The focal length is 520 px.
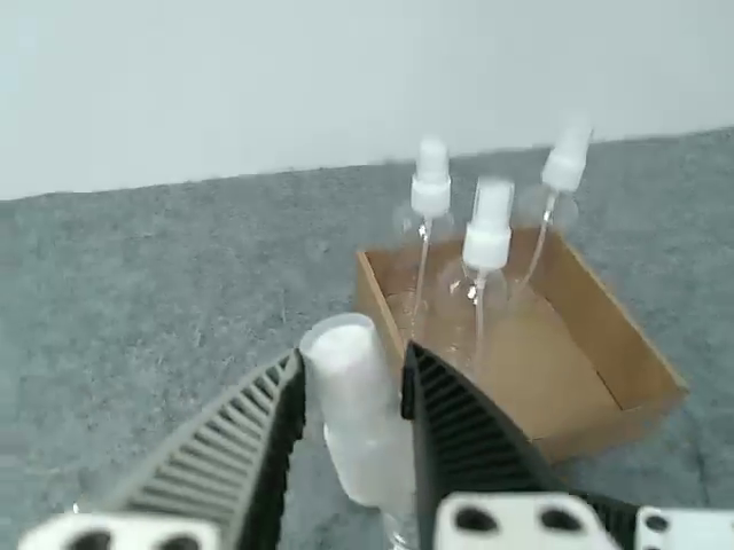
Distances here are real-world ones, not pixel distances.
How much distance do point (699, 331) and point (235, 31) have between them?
41.6 cm

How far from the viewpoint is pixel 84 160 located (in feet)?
1.408

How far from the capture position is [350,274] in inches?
15.84

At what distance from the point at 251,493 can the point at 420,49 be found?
0.440 m

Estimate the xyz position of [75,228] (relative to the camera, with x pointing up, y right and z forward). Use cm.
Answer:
(3.8, -23.0, 41.3)

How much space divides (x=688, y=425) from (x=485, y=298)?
169 mm

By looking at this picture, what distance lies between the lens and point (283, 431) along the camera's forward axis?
103 mm

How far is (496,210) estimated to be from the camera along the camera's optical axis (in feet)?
0.823

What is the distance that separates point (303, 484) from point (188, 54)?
1.058ft

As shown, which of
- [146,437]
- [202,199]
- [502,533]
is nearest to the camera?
[502,533]

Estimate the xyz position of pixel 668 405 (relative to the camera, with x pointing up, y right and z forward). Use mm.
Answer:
(-72, 171, 293)

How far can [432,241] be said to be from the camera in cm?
31.9

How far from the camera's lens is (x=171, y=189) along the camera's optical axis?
45.8 cm

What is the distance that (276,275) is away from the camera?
39.5cm

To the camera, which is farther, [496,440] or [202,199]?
[202,199]

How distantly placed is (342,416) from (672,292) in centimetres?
37.9

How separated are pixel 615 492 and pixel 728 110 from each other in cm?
53.3

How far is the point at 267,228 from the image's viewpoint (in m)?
0.432

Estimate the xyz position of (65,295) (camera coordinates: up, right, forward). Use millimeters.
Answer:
(-13, -210, 366)

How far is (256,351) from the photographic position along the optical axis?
0.344 metres

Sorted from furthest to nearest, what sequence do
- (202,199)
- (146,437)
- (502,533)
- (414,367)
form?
(202,199)
(146,437)
(414,367)
(502,533)

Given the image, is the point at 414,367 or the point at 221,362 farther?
the point at 221,362
